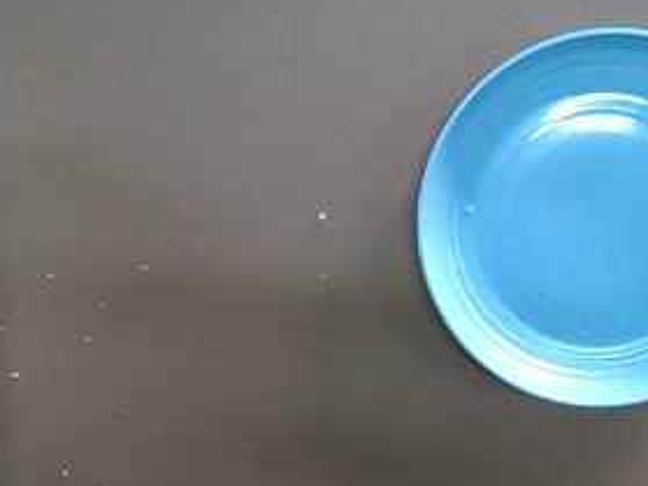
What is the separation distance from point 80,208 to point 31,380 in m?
0.104

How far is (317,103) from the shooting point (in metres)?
0.490

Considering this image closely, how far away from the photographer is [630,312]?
0.481 metres

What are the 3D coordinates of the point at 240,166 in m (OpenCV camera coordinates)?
(-0.044, -0.040, 0.498)

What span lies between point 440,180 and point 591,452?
18.1 cm

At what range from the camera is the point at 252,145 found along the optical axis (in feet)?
1.628

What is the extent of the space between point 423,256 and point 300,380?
10.4 cm

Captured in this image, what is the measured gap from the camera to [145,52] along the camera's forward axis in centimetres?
49.5

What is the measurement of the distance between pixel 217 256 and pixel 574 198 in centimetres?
19.8

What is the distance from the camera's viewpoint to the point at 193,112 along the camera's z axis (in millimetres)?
497

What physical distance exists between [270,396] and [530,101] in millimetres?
217

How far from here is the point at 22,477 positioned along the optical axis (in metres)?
0.533

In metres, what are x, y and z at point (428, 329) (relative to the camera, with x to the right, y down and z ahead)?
(0.059, 0.049, 0.501)

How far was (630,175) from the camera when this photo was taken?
473 millimetres

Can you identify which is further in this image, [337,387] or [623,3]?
[337,387]

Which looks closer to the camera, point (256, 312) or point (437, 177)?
point (437, 177)

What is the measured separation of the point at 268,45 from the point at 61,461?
266 millimetres

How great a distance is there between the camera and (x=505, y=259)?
0.486 meters

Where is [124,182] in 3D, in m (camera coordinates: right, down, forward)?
(-0.108, -0.032, 0.505)

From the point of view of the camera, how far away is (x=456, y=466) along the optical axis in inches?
20.07
